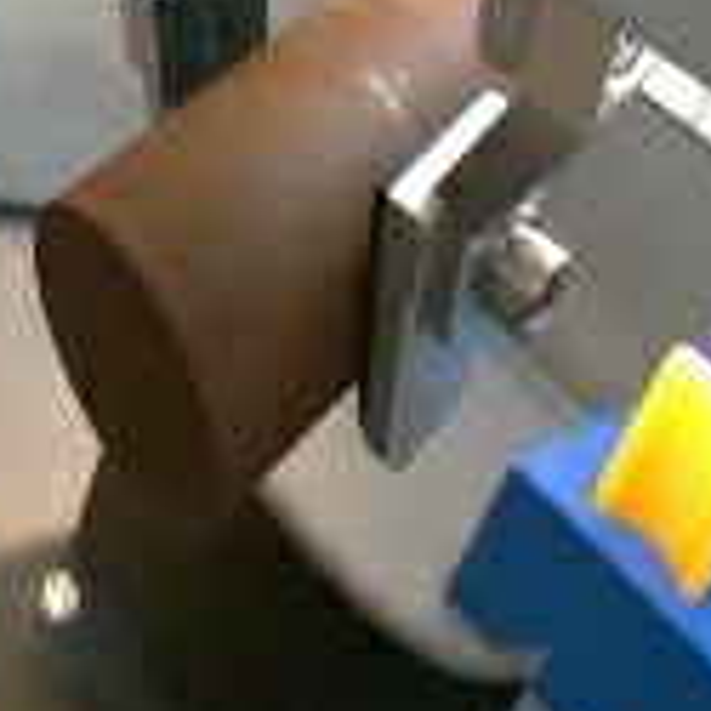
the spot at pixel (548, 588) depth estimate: 32.9cm.
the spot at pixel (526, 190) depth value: 11.0cm.
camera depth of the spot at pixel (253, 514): 21.6cm.
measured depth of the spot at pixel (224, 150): 11.2cm.
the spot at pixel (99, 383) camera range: 12.3cm.
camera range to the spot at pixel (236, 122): 11.5cm.
